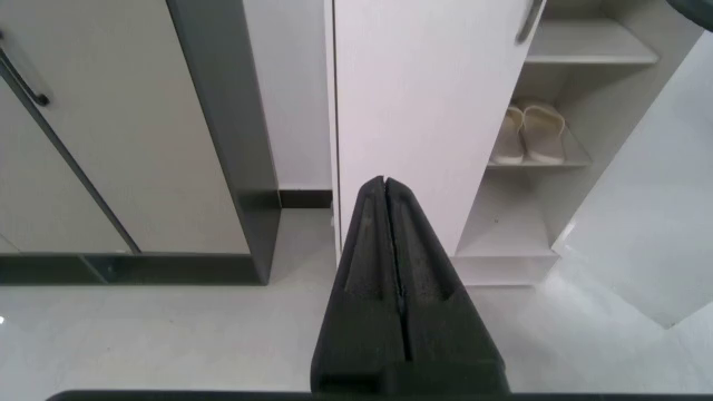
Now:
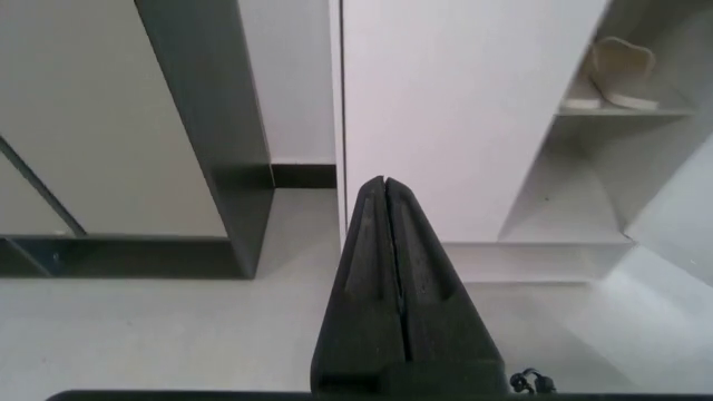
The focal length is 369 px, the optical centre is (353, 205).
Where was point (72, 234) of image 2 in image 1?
[130, 252]
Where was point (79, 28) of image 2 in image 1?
[163, 124]
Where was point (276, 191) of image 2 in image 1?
[283, 211]
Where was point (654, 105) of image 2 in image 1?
[560, 160]
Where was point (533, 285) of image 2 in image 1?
[488, 288]
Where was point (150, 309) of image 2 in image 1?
[186, 309]
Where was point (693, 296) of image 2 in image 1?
[609, 295]
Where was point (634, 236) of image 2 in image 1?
[557, 251]
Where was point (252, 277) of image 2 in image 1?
[266, 284]
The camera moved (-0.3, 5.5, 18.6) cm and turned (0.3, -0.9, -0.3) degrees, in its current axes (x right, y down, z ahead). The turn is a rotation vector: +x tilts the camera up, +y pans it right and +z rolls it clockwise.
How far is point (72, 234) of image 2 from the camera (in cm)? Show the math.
Match in image 1: (130, 252)
Lens distortion: small
With the camera's turn undone = (130, 252) rotated by (-0.3, 0.9, 0.3) degrees = (137, 252)
Disparity in x = 137 - 72 = 65 px
Pixels from centre = 137 - 353 = -216 px
Depth = (focal length × move right - pixels from centre × move ahead) / disparity = (369 × (-0.3) - (-216) × 18.6) / 65 = (-110.7 - (-4017.6)) / 65 = 3906.9 / 65 = 60.1 cm
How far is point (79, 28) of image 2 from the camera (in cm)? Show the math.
Match in image 1: (163, 124)
Lens distortion: small
With the camera's turn undone = (163, 124) rotated by (-0.3, 0.9, 0.3) degrees = (171, 126)
Disparity in y = 126 - 28 = 98 px
Pixels from centre = 126 - 205 = -79 px
Depth = (focal length × move down - pixels from centre × move ahead) / disparity = (369 × 5.5 - (-79) × 18.6) / 98 = (2029.5 - (-1469.4)) / 98 = 3498.9 / 98 = 35.7 cm
